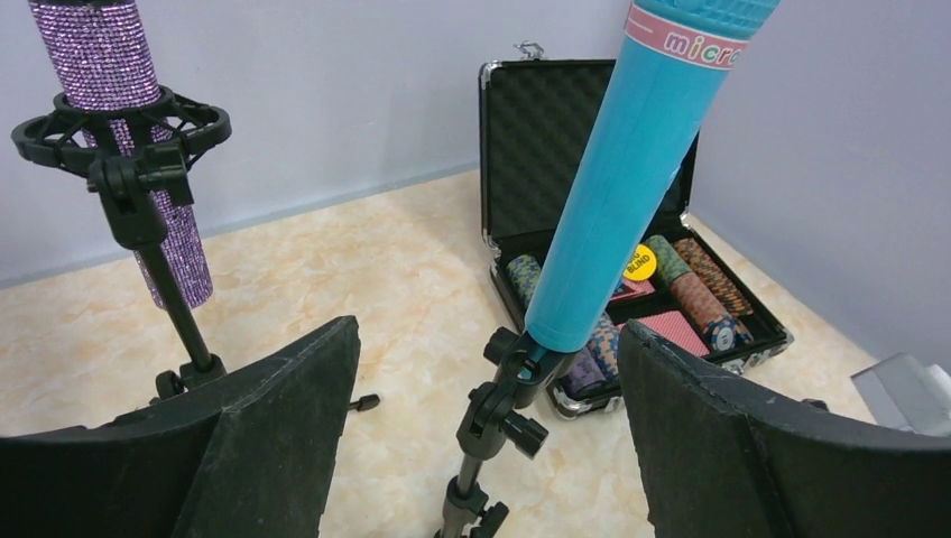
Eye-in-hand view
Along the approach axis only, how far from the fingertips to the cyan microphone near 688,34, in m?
Around 0.060 m
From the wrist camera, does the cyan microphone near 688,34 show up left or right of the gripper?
Right
